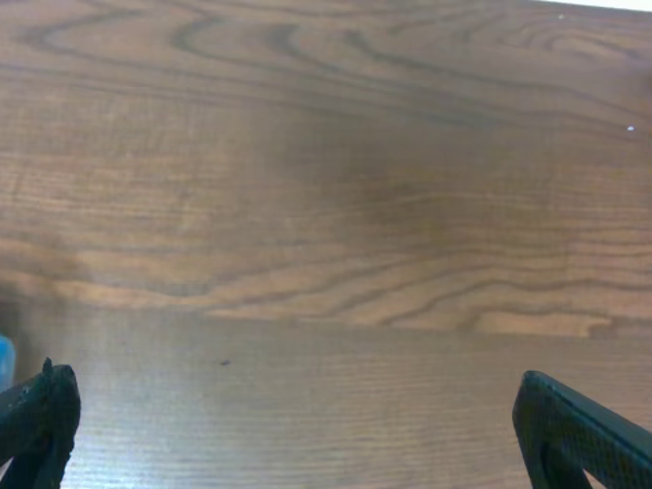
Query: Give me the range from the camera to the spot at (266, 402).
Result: 33.8 centimeters
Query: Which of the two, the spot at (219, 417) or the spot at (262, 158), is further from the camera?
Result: The spot at (262, 158)
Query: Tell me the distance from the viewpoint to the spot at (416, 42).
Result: 44.3 centimeters
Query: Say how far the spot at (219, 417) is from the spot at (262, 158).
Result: 21.9 centimeters
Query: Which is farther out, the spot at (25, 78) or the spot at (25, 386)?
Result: The spot at (25, 78)
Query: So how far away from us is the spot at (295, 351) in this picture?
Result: 35.1 centimeters
